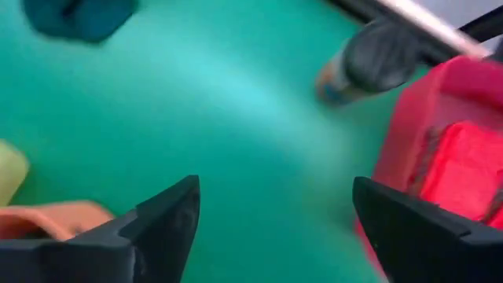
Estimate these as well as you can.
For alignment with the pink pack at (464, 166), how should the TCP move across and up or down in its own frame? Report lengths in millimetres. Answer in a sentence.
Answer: Move the gripper 142 millimetres to the right and 24 millimetres down.
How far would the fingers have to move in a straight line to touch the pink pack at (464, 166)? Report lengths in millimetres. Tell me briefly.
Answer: It measures 160 millimetres.
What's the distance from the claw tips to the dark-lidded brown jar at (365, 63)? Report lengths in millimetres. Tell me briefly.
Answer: I estimate 111 millimetres.
